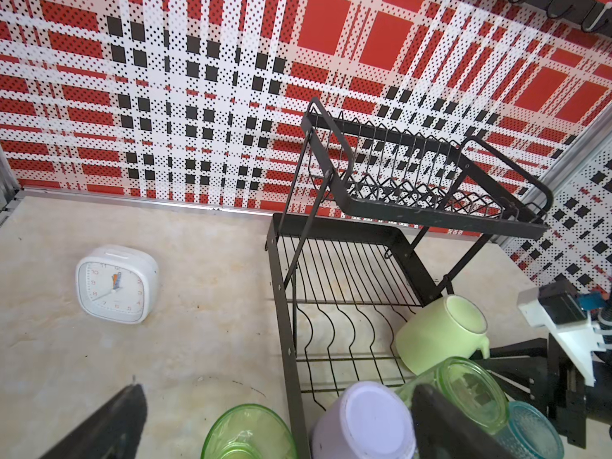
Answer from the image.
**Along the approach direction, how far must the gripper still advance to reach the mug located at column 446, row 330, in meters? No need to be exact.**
0.21m in the pointing direction.

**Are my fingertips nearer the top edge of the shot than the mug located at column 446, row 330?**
No.

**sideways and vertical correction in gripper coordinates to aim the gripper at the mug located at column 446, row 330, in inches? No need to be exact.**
Go 9in right and 7in down.

